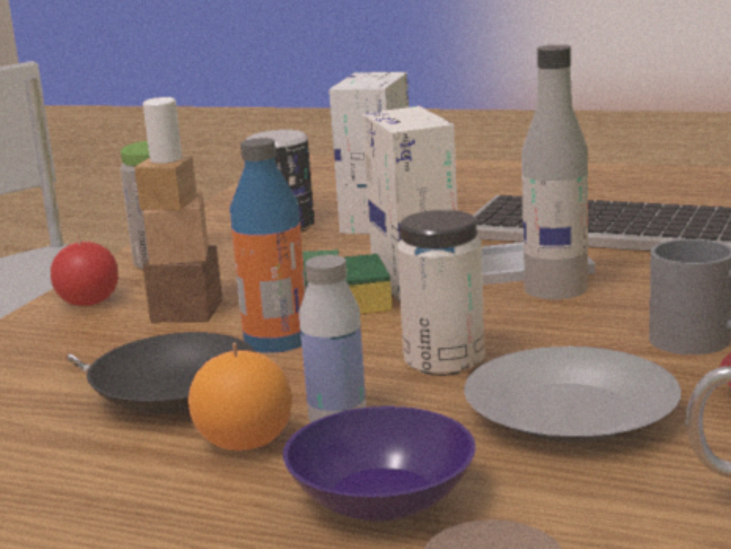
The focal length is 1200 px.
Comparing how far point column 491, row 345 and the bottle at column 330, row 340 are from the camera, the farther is point column 491, row 345.
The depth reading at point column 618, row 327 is 1064 mm.
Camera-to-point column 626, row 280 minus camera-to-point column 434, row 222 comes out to 206 mm.
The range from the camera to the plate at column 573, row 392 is 936 mm.
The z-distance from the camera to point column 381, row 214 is 1173 mm.
